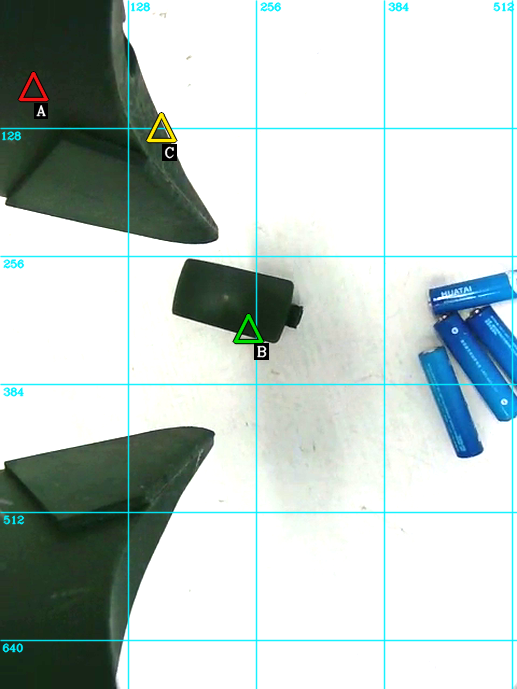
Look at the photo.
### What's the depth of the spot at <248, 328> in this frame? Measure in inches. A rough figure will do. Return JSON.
{"result_in": 7}

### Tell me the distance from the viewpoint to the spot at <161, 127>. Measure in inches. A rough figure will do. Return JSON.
{"result_in": 4}

